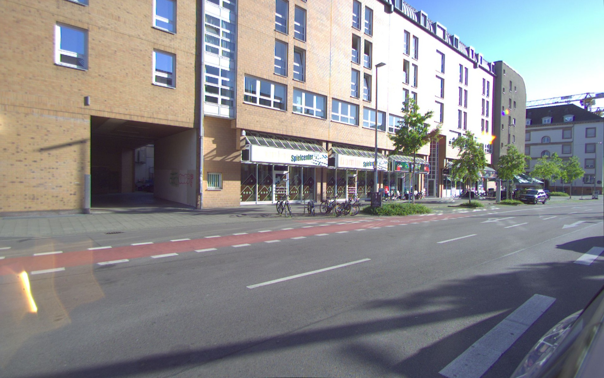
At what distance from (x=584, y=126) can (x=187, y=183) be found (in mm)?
83846

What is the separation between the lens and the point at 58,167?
527 inches

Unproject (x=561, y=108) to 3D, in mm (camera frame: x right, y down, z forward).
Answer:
(60761, -17116, 72070)

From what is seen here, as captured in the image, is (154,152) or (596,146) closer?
(154,152)

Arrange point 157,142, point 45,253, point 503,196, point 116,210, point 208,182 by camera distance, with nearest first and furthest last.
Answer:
point 45,253 < point 116,210 < point 208,182 < point 157,142 < point 503,196

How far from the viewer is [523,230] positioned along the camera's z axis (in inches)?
443

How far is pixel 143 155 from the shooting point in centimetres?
3550

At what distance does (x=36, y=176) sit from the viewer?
12906mm

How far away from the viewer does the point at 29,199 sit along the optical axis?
42.0 ft

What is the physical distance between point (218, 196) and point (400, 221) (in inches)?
419

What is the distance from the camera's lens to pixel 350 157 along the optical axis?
81.3ft

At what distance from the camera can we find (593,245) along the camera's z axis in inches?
320

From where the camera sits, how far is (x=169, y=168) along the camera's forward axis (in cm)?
2087

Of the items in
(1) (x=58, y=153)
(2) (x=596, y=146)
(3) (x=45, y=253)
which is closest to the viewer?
(3) (x=45, y=253)

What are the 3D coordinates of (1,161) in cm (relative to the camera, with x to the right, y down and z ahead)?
(-1162, -90, 1224)

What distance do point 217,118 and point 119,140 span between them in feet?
35.2

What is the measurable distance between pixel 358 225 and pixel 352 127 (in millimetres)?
14737

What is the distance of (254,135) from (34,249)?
642 inches

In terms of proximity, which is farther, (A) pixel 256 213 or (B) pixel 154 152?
(B) pixel 154 152

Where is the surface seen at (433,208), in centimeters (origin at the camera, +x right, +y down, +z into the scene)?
(998, 160, 2295)

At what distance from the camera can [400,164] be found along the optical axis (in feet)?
96.6

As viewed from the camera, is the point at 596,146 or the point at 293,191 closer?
the point at 293,191

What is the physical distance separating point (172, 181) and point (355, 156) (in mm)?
13907
